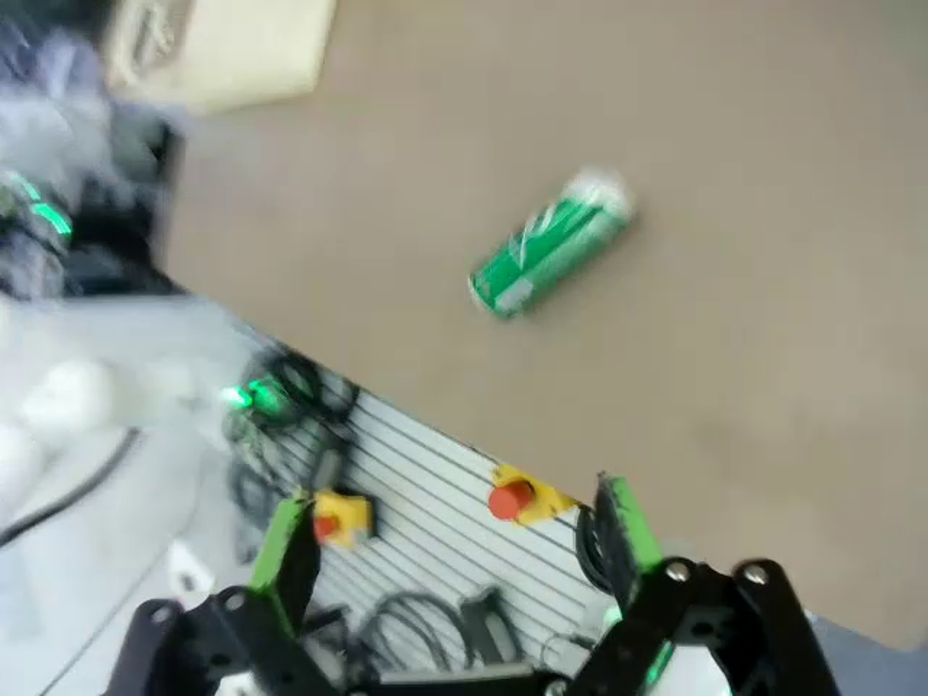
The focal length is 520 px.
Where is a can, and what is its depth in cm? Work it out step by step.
Position in the image: (551, 244)
Endpoints: (528, 219), (575, 269)
Size in pixels = √((575 − 528)² + (269 − 219)²) = 69 px
Actual size ≈ 5.1 cm
Distance from the camera = focal length × actual size / size in pixels = 520 × 5.1 / 69 = 38.4 cm
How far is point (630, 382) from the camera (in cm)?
38.9
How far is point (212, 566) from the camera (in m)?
0.93
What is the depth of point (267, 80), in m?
0.59
